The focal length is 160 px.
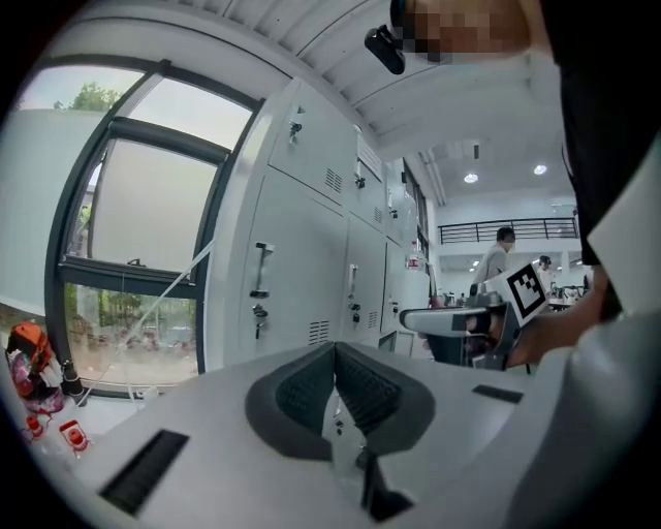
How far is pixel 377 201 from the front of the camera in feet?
2.163

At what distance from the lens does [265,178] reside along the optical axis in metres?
0.296

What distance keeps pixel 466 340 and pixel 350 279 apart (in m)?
0.352

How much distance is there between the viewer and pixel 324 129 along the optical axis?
0.427 m

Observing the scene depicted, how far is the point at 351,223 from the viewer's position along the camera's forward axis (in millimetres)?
509

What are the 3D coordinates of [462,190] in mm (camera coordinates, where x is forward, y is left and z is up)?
(4555, -4931, 2833)

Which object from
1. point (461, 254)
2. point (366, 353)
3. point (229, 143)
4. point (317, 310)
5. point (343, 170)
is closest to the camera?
point (366, 353)

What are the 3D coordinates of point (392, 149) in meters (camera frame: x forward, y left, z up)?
(1.441, -0.683, 1.297)

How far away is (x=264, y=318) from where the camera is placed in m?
0.292

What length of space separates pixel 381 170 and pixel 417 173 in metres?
4.846

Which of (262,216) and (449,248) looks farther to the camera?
(449,248)

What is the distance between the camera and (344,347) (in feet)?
0.333

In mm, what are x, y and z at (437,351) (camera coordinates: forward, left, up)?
(195, -162, -133)

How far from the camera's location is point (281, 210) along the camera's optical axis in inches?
12.79

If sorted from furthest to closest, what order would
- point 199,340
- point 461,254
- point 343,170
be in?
point 461,254 → point 199,340 → point 343,170

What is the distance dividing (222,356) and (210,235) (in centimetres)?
79.9

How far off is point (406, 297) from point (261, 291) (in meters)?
0.902

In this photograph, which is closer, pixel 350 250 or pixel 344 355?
pixel 344 355

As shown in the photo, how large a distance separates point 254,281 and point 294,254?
109mm

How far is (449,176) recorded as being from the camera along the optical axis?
4.214m

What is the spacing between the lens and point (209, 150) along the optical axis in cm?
68.7

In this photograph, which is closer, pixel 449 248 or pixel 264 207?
pixel 264 207

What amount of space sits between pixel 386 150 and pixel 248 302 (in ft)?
6.489
